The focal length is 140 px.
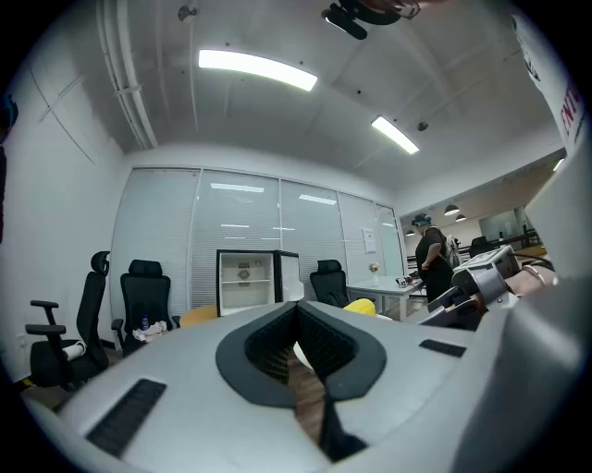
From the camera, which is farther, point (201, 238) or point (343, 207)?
point (343, 207)

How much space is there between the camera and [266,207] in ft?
5.826

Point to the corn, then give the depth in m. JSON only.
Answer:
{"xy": [360, 305], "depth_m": 0.181}

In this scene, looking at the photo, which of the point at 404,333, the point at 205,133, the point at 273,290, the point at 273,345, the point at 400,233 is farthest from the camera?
the point at 400,233

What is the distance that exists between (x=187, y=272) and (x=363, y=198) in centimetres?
315.8

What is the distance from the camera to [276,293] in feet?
3.010

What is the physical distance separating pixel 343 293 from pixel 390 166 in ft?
13.156

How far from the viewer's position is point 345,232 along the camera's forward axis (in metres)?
2.234

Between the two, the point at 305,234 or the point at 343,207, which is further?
the point at 343,207

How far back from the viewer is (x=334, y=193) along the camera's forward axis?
7.758 feet

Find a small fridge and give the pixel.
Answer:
(244, 282)

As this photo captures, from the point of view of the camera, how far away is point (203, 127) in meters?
1.648

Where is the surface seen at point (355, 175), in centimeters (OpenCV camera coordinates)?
(132.9, -133.8, 281.3)

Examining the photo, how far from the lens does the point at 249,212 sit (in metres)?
1.661

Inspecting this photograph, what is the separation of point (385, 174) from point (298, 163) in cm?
293.0

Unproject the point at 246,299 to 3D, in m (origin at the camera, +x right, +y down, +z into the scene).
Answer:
(-0.387, 0.511, 1.007)

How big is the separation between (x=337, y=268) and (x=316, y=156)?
81.28 inches

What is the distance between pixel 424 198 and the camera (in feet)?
8.884

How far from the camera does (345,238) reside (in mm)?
2200

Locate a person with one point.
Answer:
[431, 259]
